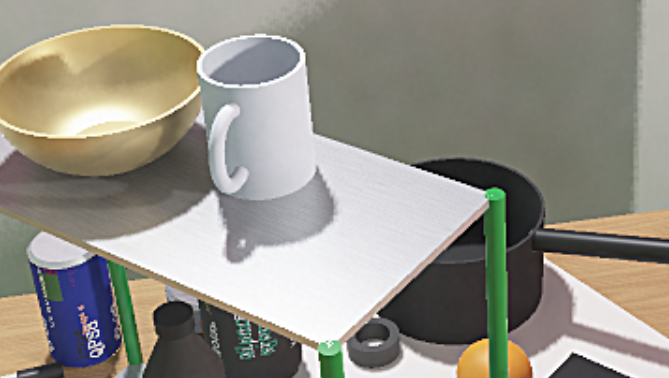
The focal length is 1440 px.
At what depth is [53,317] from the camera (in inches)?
51.21

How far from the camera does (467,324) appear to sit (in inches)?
51.36

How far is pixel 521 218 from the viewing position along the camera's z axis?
1392 mm

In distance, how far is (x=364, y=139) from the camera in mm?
1752

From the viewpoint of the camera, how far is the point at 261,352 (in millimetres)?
1256

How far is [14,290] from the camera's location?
1818 millimetres

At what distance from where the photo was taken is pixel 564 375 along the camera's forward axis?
1214 mm

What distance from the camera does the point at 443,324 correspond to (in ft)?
4.29

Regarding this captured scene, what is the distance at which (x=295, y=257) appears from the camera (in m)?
0.90
